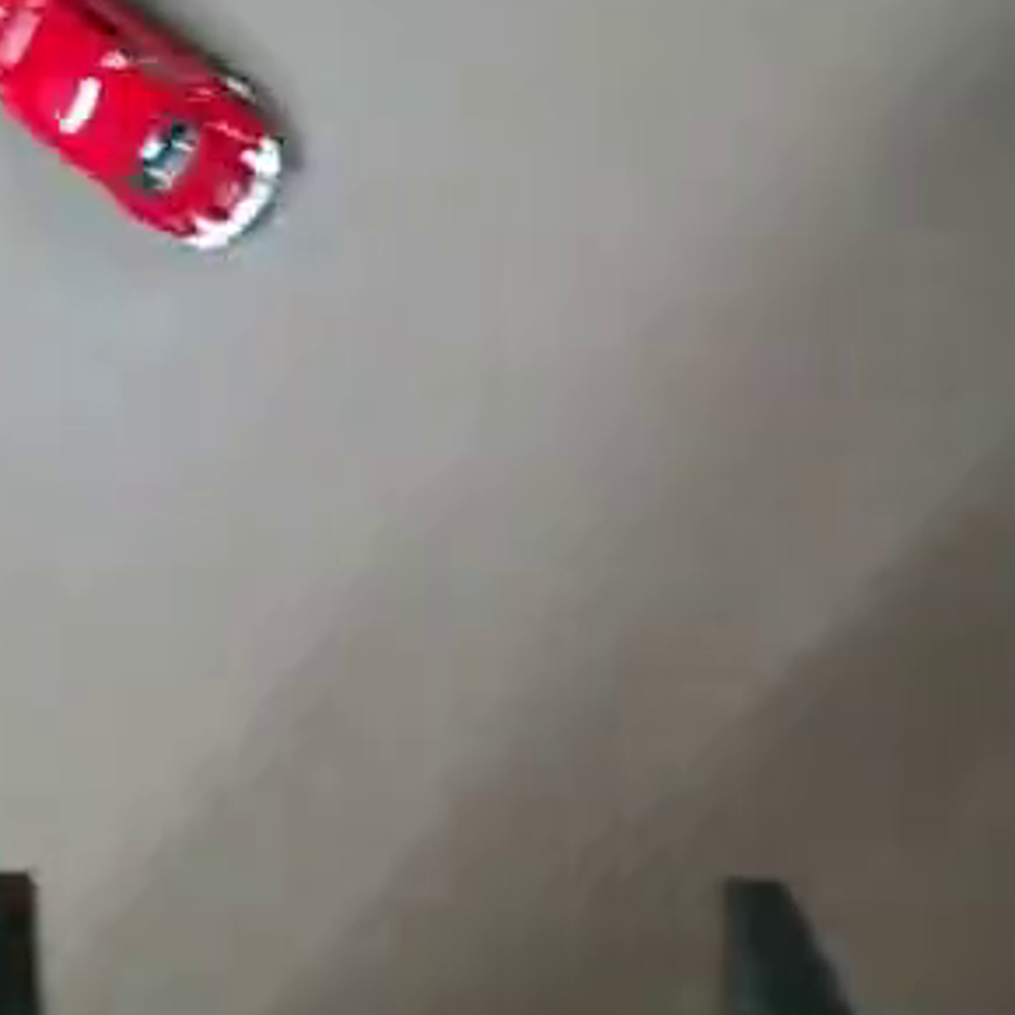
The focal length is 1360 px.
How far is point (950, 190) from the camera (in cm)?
36.8
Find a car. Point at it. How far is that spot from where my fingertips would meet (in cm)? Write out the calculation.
Where the fingertips would meet: pixel (385, 915), depth ≈ 15.6 cm
Car: pixel (92, 68), depth ≈ 36.6 cm
Ahead = object depth − fingertip depth = 36.6 − 15.6 = 21.0 cm
Right of the fingertips ≈ -9.0 cm
Down from the fingertips ≈ -16.1 cm
Distance = √(ahead² + right² + down²) = √(21.0² + (-9.0)² + (-16.1)²) = 28.0 cm
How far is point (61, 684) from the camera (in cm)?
44.6
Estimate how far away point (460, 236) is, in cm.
38.8
